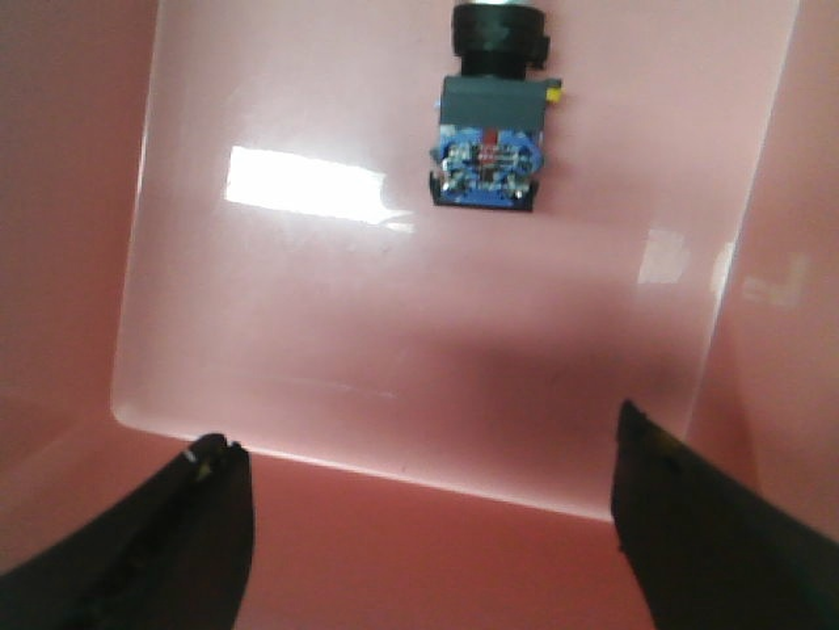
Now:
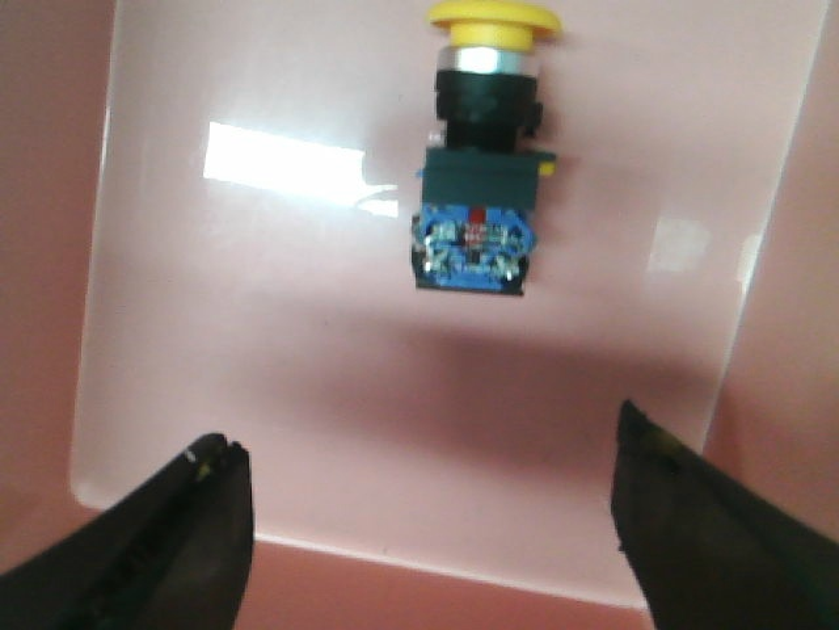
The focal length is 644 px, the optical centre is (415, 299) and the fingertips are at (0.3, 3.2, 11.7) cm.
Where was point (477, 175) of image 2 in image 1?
[490, 99]
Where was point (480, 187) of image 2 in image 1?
[493, 110]
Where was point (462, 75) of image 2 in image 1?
[476, 7]
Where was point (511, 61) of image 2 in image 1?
out of view
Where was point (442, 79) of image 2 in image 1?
[458, 13]
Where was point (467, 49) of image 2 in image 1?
out of view
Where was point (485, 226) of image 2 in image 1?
[498, 146]
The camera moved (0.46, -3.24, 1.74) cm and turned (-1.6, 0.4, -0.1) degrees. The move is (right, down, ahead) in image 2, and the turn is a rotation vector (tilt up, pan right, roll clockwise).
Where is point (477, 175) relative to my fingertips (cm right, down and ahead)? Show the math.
In image 1: (490, 99)
Lens distortion: small
Without the rotation = (490, 99) rotated by (1.6, -0.4, 0.1) degrees = (486, 79)
Disparity in y = 79 - 175 = -96 px
Pixels from centre = 79 - 299 = -220 px
Depth = (focal length * move down - pixels from centre * move ahead) / disparity = (644 * (-3.24) - (-220) * 1.74) / (-96) = (-2086.56 - (-382.8)) / (-96) = -1703.76 / (-96) = 17.7 cm
Right of the camera = (x - centre x) * depth / focal length = (477 - 415) * 17.7 / 644 = 1.7 cm
Down from the camera = (y - centre y) * depth / focal length = (175 - 299) * 17.7 / 644 = -3.4 cm
From the fingertips = (right, down, depth) - fingertips = (1.7, -3.4, 17.7) - (0.3, 3.2, 11.7) = (1.4, -6.6, 6.0) cm
Between the fingers? no
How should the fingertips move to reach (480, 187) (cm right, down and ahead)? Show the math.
In image 1: (493, 110)
Lens distortion: small
Without the rotation = (493, 110) rotated by (1.6, -0.4, 0.1) degrees = (489, 91)
Disparity in y = 91 - 187 = -96 px
Pixels from centre = 91 - 299 = -208 px
Depth = (focal length * move down - pixels from centre * move ahead) / disparity = (644 * (-3.24) - (-208) * 1.74) / (-96) = (-2086.56 - (-361.92)) / (-96) = -1724.64 / (-96) = 18.0 cm
Right of the camera = (x - centre x) * depth / focal length = (480 - 415) * 18.0 / 644 = 1.8 cm
Down from the camera = (y - centre y) * depth / focal length = (187 - 299) * 18.0 / 644 = -3.1 cm
From the fingertips = (right, down, depth) - fingertips = (1.8, -3.1, 18.0) - (0.3, 3.2, 11.7) = (1.5, -6.3, 6.3) cm
Between the fingers? no
